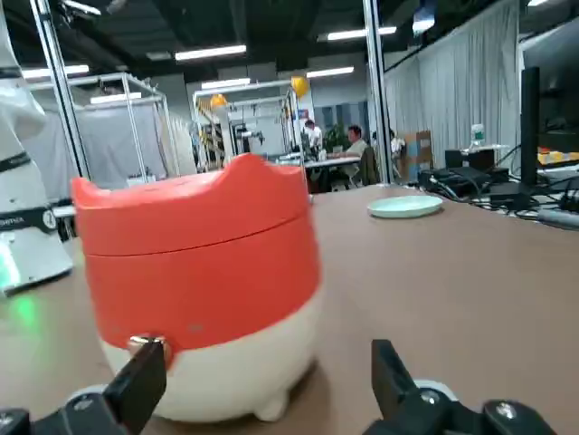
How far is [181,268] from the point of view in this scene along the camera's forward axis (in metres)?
0.195

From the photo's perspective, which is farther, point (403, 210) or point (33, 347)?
point (403, 210)

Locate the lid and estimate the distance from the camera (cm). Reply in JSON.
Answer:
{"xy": [189, 208], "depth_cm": 19.0}

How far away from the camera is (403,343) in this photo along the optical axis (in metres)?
0.333

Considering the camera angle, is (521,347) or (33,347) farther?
(33,347)

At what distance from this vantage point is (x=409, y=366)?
29.9cm

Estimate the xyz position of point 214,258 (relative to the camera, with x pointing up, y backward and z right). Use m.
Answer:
(-0.022, -0.197, -0.043)

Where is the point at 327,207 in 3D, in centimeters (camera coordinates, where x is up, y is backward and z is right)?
(3.5, -111.9, 11.9)

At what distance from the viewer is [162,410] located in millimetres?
230

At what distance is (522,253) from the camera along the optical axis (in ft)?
1.691

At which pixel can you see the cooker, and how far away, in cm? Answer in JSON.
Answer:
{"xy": [204, 299], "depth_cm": 20.0}

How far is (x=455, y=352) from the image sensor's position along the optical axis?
309 mm

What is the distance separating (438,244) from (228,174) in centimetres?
51.0

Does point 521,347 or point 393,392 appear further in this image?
point 521,347

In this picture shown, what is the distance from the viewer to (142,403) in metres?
0.117

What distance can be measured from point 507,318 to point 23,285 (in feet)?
2.597

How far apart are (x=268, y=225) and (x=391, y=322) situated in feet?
0.769

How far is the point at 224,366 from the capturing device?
0.212 metres

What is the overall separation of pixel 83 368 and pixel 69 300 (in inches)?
10.62
